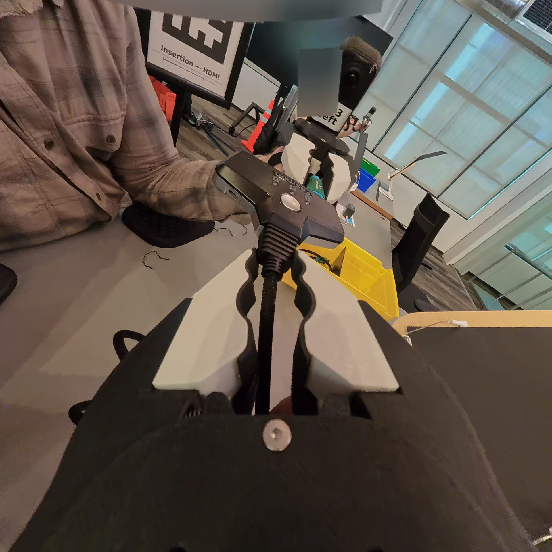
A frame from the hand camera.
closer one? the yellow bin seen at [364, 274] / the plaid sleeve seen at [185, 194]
the plaid sleeve
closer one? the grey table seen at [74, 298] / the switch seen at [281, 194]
the switch
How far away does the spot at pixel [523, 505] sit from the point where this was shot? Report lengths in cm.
16.9 centimeters
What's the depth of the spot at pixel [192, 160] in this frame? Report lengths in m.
2.501 meters
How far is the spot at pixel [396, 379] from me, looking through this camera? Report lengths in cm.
6.5 centimeters
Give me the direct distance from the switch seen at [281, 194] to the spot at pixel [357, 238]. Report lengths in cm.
110.8 centimeters
